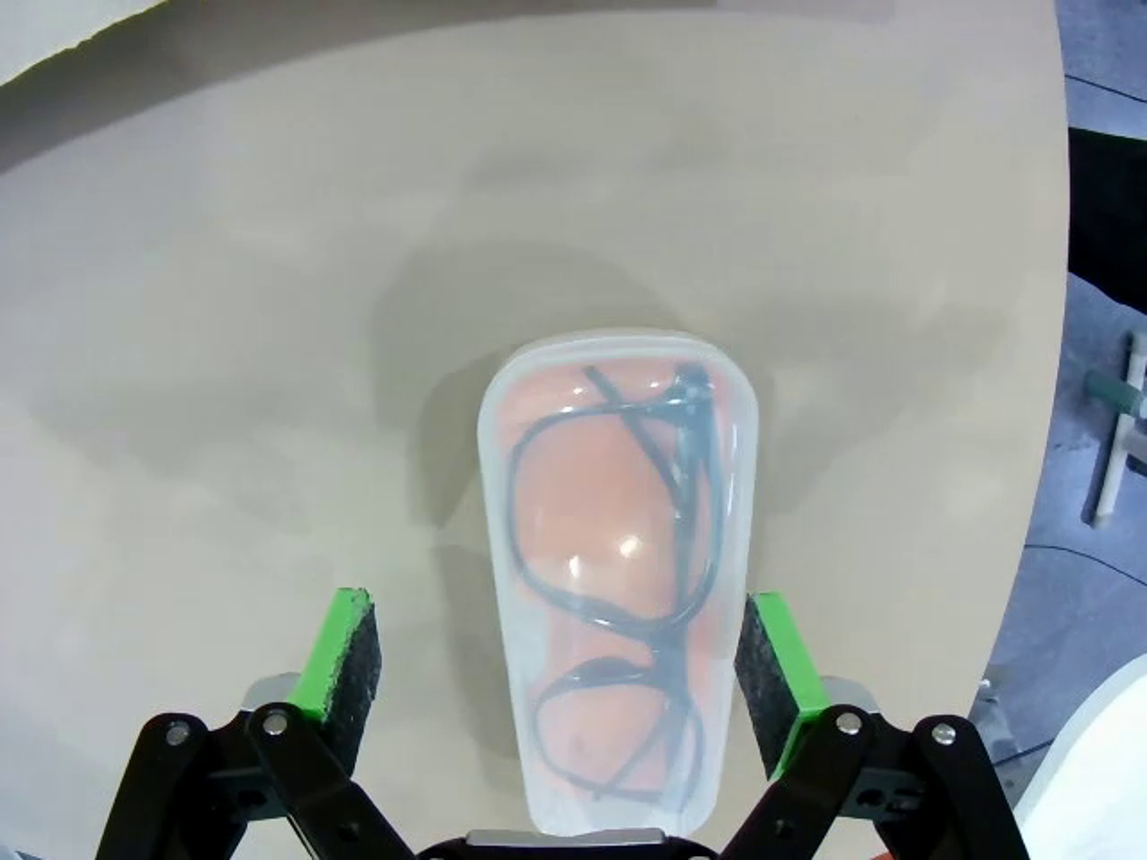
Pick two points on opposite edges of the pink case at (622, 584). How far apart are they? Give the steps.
Actual size: about 6.8 cm
Edges: (495, 584), (744, 584)
Size in the image = 744 - 495 = 249 px
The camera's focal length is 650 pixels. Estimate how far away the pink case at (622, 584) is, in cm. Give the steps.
Distance from the camera = focal length * actual size / size in the image = 650 * 6.8 / 249 = 17.8 cm
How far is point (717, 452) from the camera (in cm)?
15.7
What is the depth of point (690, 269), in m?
0.145
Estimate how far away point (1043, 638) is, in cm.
129.3
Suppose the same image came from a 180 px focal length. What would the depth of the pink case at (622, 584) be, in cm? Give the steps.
Distance from the camera = focal length * actual size / size in the image = 180 * 6.8 / 249 = 4.9 cm
